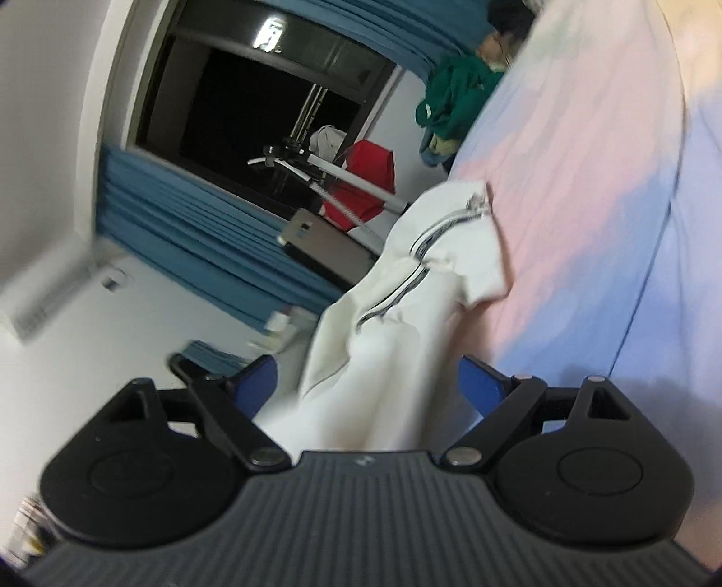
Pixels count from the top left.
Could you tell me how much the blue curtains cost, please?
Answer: Sorry, the photo can't show that.
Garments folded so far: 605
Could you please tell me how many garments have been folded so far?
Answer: So far, 605 garments have been folded.
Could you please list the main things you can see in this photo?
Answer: I can see a black gripper, a white cloth with dark zips, a pastel-coloured sheet, blue curtains, a dark window, and some red and green fabric.
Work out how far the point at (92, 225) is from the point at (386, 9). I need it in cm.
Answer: Looks like 264 cm.
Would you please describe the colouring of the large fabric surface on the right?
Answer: It has soft, blended patches of pastel pink and blue.
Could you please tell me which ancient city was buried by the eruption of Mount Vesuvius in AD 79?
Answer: The Roman city of Pompeii was buried by that eruption, along with nearby towns such as Herculaneum.
